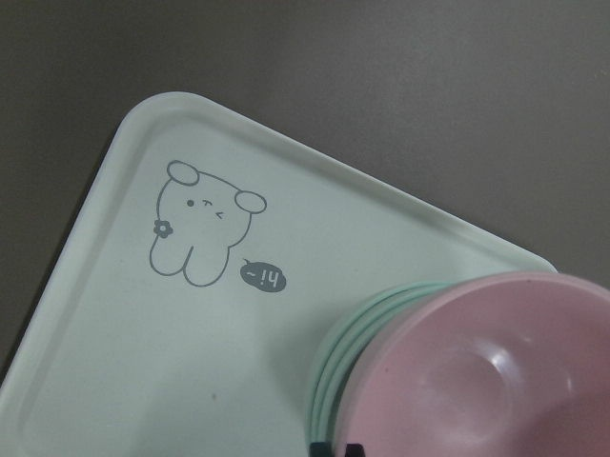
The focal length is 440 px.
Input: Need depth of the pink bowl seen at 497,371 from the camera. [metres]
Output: 0.223 metres
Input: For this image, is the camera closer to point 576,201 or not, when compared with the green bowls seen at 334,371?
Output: no
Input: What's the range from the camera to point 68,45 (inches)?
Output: 9.3 inches
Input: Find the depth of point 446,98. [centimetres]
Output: 29.6 centimetres
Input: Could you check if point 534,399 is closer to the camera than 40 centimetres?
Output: yes
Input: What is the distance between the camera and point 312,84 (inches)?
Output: 10.7 inches
